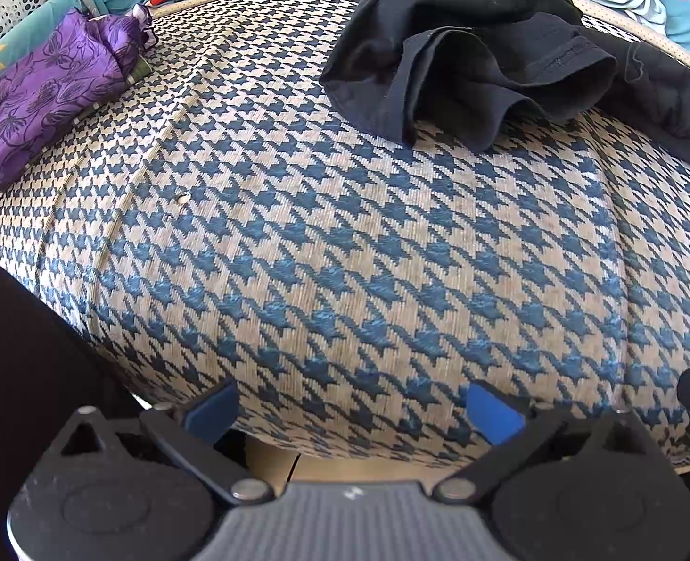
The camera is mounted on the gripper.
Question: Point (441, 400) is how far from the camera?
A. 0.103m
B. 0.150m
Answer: B

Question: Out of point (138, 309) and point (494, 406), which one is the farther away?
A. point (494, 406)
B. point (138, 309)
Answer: B

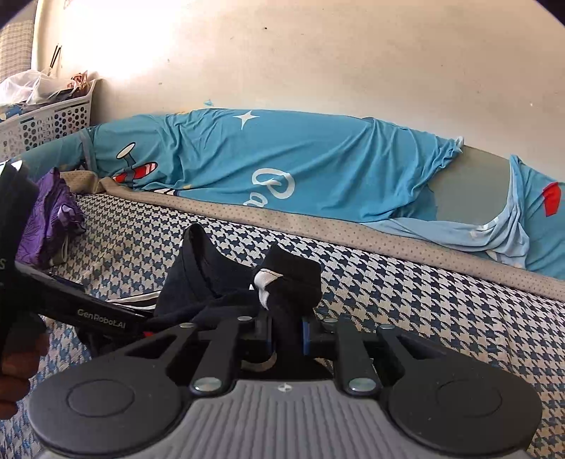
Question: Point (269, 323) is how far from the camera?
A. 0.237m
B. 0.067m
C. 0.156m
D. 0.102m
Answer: D

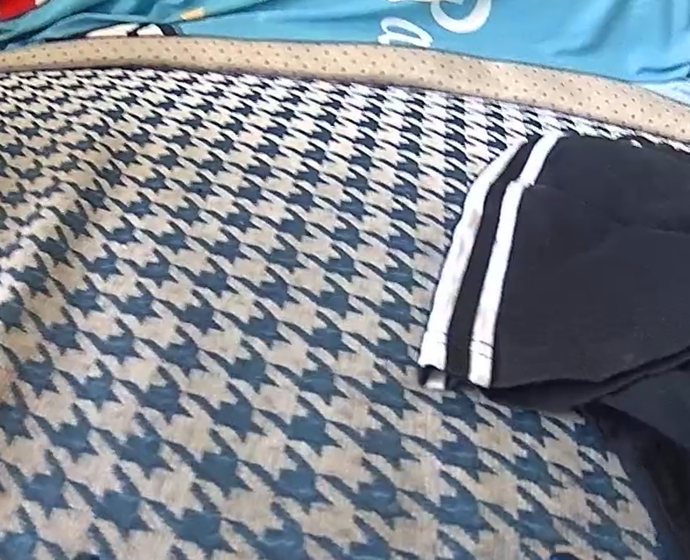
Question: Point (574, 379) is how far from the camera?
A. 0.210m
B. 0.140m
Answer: A

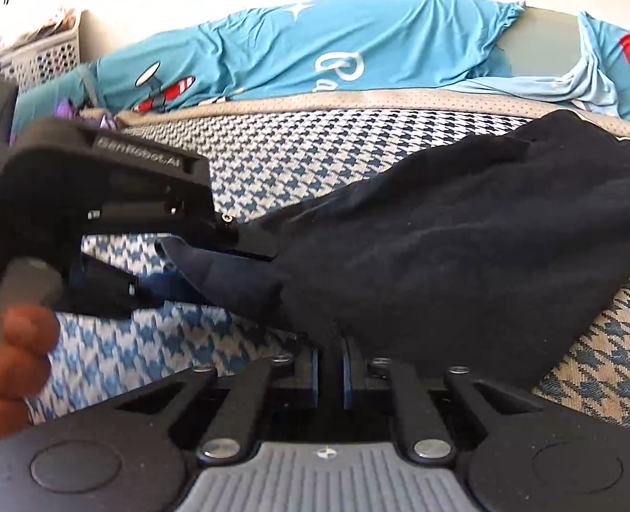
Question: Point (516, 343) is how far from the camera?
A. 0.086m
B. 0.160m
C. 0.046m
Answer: B

